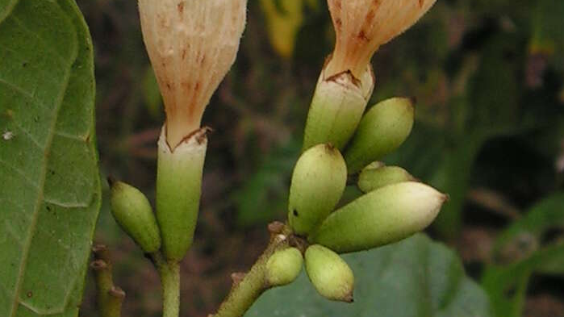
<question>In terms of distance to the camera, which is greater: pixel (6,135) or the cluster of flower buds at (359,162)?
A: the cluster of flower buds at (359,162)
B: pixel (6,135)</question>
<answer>A</answer>
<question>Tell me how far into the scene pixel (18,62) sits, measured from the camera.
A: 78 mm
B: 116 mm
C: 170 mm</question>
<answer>C</answer>
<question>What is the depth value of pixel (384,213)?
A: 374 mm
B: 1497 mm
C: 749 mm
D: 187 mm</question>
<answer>D</answer>
